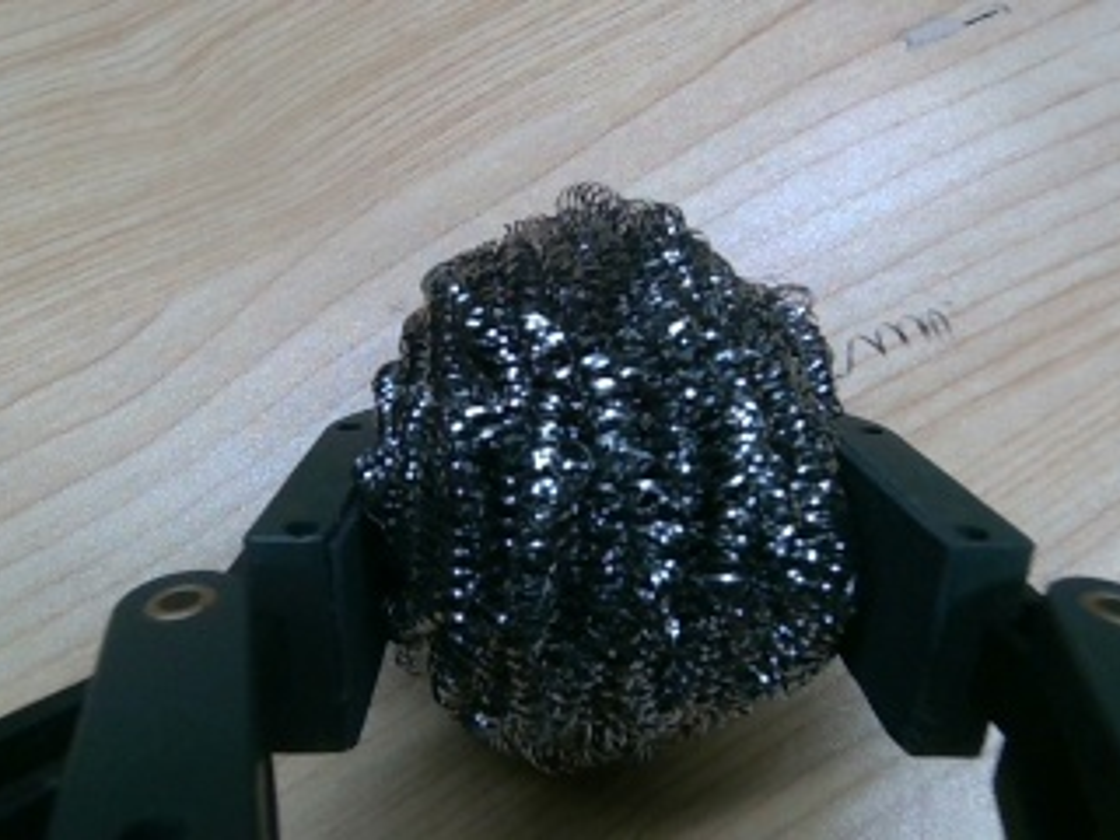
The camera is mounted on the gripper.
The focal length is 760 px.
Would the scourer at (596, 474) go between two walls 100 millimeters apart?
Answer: yes
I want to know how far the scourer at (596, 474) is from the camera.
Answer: 6.9 centimeters
